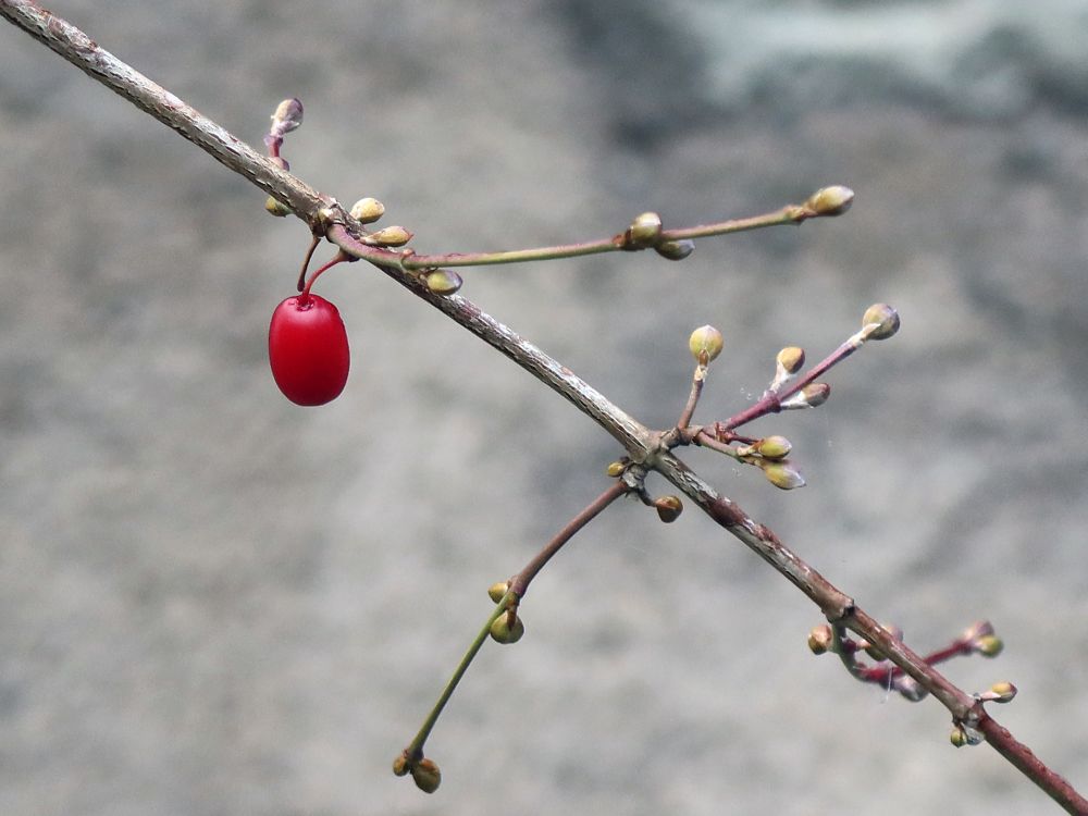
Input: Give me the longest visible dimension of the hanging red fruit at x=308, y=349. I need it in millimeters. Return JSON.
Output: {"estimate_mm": 15}
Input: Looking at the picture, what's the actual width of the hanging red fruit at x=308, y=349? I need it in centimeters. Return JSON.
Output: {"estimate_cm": 1.1}
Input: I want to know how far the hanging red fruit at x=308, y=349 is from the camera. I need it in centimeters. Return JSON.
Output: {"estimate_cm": 24.7}
